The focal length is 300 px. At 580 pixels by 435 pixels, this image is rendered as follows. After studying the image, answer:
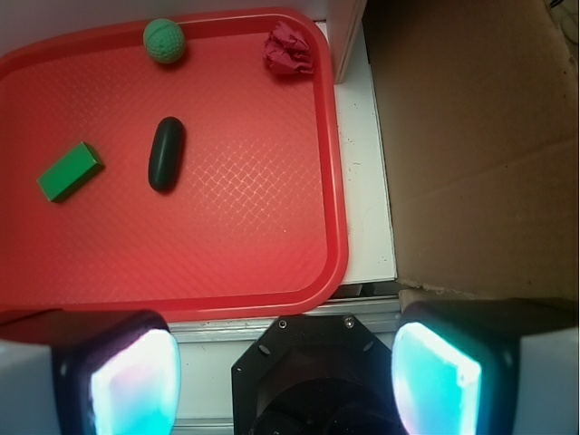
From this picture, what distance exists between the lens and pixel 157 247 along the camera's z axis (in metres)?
0.296

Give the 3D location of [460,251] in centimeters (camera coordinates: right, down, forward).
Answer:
(12.8, 2.0, 20.2)

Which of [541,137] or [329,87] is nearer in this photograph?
[541,137]

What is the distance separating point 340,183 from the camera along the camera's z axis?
0.944 feet

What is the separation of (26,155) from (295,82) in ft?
0.991

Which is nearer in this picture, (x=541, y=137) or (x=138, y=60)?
(x=541, y=137)

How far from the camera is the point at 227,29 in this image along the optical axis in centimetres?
30.4

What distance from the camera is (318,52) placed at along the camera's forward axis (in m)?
0.296

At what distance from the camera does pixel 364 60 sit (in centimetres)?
31.1

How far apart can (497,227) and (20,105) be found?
46.2 cm

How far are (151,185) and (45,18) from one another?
21.0 cm

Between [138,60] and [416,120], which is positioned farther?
[138,60]

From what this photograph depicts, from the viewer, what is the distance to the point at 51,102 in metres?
0.309

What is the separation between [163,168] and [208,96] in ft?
0.296

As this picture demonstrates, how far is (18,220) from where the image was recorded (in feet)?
0.989

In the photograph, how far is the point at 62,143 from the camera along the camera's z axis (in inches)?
12.02

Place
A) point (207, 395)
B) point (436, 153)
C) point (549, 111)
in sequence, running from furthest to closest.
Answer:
point (207, 395) → point (436, 153) → point (549, 111)

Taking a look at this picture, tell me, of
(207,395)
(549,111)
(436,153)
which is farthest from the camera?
(207,395)

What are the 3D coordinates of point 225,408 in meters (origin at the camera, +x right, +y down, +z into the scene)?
(-0.051, 0.187, 0.292)

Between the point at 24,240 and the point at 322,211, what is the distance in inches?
12.45

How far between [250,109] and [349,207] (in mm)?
142

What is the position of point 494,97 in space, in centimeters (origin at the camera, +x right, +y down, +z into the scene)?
(12.1, -6.9, 15.5)

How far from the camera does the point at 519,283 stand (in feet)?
0.499
